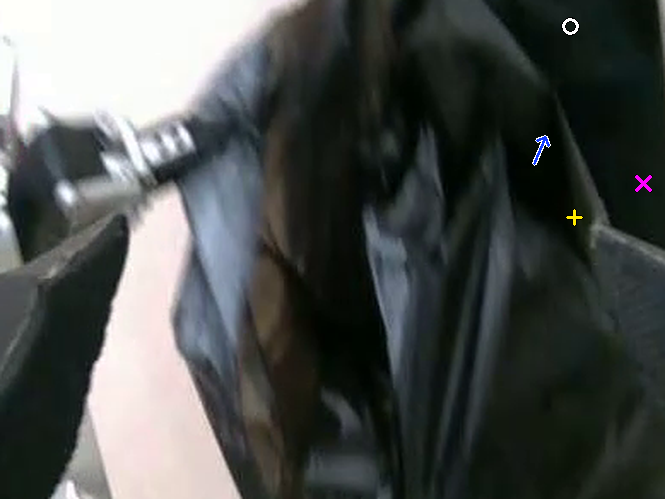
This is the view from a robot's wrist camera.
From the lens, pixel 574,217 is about 386 mm away.
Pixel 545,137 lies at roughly 384 mm from the camera.
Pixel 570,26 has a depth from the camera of 382 mm.
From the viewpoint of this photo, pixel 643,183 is 388 mm away.
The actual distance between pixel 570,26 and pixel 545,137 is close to 58 mm.
